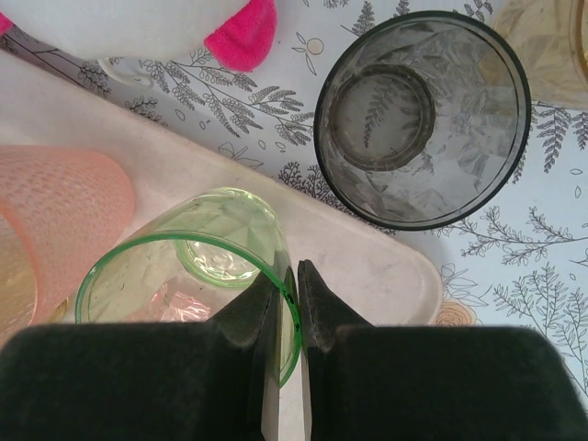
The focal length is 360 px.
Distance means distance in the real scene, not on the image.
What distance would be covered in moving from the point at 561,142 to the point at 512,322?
0.116 meters

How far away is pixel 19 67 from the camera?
18.6 centimetres

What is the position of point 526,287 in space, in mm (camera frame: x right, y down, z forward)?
(145, 43, 225)

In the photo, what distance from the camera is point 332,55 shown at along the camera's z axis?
18.8cm

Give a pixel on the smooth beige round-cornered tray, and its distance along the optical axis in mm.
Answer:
[386, 266], 220 mm

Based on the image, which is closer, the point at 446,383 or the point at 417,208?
the point at 446,383

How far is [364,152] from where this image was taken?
0.200 meters

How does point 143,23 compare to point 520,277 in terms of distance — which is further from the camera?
point 520,277

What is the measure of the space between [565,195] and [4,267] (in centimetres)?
26.8

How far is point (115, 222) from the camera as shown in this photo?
18.2 centimetres

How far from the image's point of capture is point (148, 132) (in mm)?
197

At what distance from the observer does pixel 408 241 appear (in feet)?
0.708

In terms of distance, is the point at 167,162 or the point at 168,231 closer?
the point at 168,231

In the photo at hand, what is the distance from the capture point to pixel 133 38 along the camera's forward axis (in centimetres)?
13.4

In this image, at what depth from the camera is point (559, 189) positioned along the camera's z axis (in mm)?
206

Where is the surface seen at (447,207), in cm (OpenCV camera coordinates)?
(5.8, -0.5, 13.9)

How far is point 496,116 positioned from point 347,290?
132 millimetres

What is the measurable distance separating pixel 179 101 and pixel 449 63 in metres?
0.136

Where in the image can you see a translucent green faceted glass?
(185, 286)
